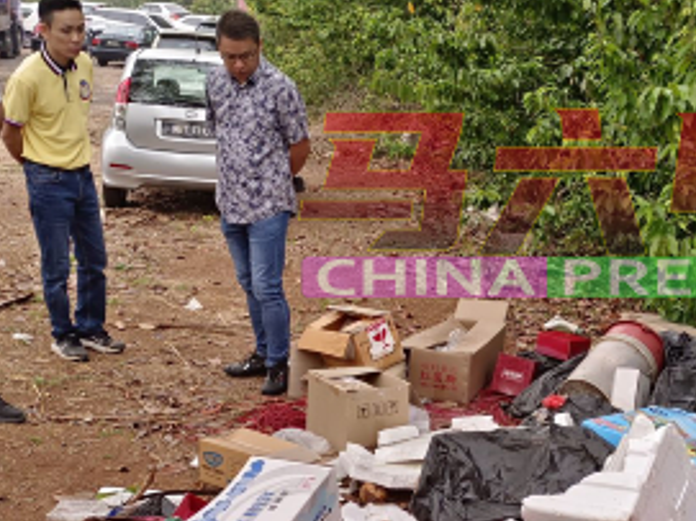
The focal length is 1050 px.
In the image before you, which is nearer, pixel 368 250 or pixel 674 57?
pixel 674 57

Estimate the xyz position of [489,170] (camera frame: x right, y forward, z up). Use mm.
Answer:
(1036, 7696, 648)

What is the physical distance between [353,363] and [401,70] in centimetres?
427

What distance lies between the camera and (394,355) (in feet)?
17.2

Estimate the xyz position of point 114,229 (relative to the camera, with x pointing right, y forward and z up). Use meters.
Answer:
(-2.01, 9.47, 0.25)

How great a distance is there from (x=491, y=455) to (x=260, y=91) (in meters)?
2.27

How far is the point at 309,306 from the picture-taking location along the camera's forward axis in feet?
23.8

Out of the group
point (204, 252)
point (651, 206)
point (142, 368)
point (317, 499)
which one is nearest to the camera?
point (317, 499)

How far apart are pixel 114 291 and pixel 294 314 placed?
1.39 meters

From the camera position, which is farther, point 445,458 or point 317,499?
point 445,458

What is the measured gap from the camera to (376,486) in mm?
4354

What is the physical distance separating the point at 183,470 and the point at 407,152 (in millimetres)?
5976

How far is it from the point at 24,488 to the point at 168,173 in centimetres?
559

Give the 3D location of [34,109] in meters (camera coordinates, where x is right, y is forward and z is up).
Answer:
(-1.64, 5.86, 0.78)

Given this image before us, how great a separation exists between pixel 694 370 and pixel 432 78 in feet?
12.5

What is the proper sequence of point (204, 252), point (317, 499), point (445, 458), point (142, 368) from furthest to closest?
1. point (204, 252)
2. point (142, 368)
3. point (445, 458)
4. point (317, 499)

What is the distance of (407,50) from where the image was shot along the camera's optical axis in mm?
8481

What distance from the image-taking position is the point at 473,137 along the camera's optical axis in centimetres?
767

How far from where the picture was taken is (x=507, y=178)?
7.47m

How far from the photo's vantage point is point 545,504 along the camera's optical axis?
11.0ft

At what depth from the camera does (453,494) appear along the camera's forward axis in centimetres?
411

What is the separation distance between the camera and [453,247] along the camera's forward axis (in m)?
8.44

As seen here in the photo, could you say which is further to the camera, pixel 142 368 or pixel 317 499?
pixel 142 368
